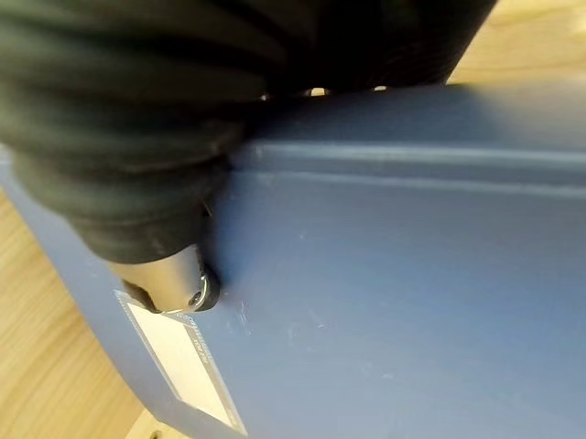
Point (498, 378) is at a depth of 7.0 cm.
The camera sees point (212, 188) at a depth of 7.7 cm.
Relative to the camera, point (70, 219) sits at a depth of 6.6 cm.
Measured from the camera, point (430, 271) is 6.5 cm away.
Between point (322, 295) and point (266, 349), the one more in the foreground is point (322, 295).
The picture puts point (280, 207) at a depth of 7.2 cm.
